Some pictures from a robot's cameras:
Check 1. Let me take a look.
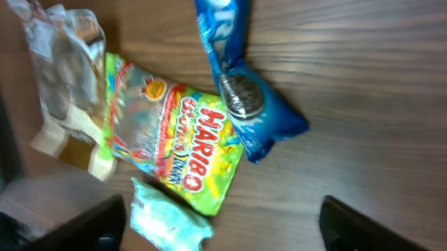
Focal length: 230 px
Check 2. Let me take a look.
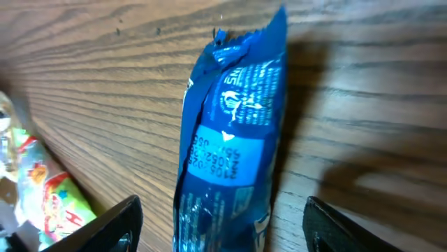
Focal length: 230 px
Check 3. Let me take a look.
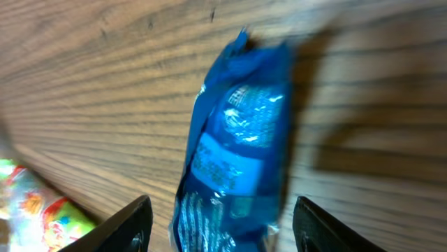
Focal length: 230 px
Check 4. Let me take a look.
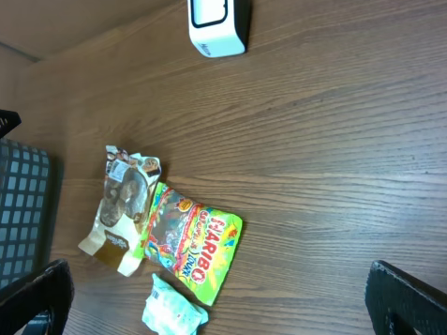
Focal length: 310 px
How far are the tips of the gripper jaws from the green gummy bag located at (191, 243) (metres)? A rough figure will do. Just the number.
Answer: 0.40
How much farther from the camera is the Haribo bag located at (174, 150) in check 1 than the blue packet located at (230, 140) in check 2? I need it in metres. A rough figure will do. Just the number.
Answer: 0.18
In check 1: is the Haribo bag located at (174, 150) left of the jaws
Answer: Yes
